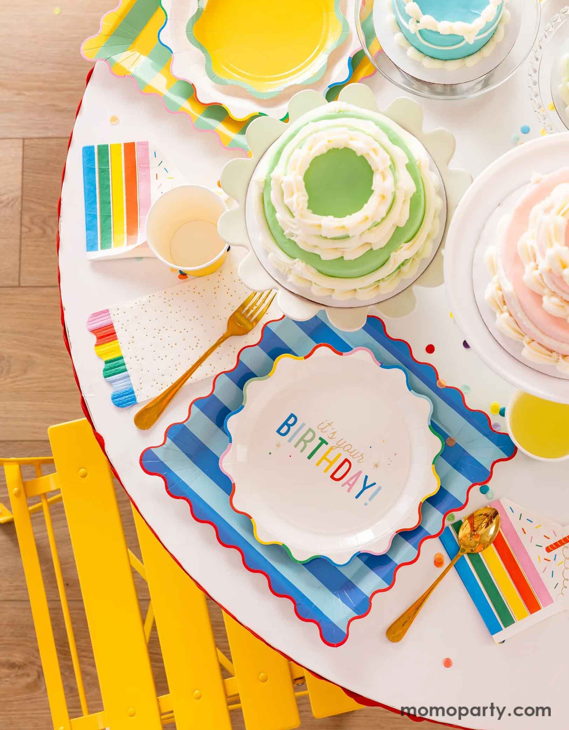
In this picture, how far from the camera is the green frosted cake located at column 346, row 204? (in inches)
29.1 inches.
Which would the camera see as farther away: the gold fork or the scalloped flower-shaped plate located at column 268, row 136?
The gold fork.
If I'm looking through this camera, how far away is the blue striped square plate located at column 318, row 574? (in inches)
34.9 inches.
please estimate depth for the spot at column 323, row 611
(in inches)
34.6 inches.
